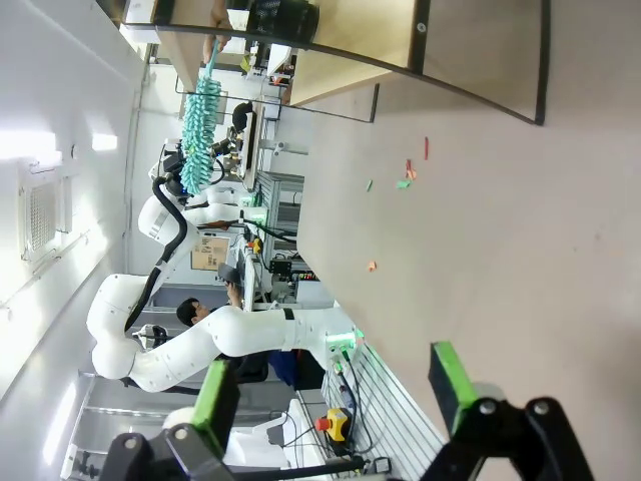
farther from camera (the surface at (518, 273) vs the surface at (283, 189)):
the surface at (283, 189)
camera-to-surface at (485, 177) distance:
37.6 centimetres
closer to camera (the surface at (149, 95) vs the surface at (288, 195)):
the surface at (288, 195)
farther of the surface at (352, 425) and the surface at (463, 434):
the surface at (352, 425)
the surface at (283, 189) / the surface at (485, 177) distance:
189.0 centimetres
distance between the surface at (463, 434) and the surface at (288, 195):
220.1 centimetres
